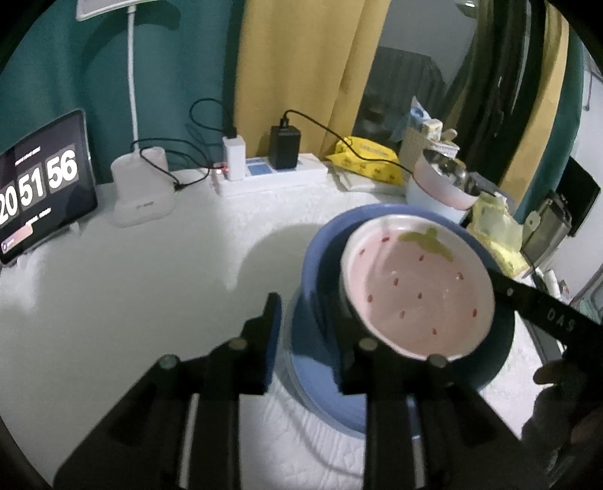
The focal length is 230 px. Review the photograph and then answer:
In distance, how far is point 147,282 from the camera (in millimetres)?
211

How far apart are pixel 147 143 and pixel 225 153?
13.7 cm

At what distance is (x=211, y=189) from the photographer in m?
0.342

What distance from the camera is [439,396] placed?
0.049 metres

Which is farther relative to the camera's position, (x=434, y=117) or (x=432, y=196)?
(x=434, y=117)

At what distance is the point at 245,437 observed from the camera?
0.131 meters

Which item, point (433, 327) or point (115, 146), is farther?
point (115, 146)

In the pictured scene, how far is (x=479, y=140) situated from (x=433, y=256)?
95.7cm

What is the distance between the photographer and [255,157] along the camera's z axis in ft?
1.269

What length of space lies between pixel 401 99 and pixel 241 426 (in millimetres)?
1020

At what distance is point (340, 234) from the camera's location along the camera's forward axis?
0.584 ft

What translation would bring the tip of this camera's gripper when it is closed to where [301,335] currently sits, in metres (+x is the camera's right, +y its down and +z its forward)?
(0.002, 0.038, 0.041)

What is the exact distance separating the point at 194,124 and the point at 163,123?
0.054m

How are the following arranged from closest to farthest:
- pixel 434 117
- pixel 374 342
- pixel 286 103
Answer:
pixel 374 342, pixel 286 103, pixel 434 117

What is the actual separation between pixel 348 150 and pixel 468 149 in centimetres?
82.5

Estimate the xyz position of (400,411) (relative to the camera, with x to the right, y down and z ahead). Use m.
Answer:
(0.027, 0.045, 0.045)

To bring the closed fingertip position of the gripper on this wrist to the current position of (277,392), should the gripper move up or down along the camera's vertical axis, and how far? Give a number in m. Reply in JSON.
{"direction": "down", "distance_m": 0.089}

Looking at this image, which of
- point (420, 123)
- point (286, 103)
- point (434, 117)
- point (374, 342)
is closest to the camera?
point (374, 342)

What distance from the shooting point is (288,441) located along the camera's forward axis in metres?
0.133

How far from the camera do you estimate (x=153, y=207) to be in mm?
283

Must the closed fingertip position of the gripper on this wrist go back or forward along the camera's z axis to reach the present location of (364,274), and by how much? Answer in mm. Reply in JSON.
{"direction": "forward", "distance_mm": 49}

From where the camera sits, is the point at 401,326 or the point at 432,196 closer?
the point at 401,326

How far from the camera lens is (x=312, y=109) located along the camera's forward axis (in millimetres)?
345

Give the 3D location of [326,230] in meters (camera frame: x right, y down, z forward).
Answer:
(0.020, -0.010, 0.169)

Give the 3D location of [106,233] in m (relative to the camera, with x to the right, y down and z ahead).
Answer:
(-0.271, -0.014, 0.242)

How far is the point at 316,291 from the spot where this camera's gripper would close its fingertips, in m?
0.014

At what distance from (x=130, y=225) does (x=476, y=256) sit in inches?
15.59
